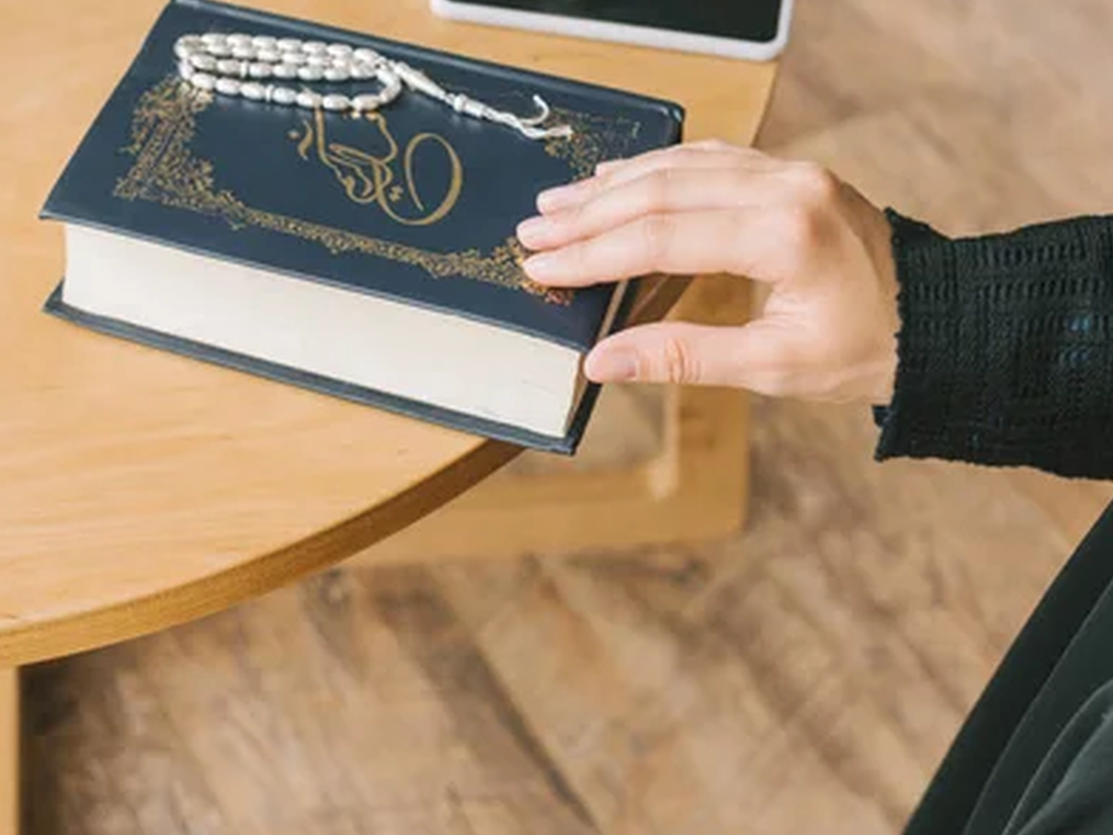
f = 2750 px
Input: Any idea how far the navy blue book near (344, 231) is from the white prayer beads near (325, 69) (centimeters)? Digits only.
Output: 8.5
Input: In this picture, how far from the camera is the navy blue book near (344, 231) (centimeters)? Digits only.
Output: 94.0
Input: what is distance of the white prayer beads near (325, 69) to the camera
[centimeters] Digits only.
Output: 100.0
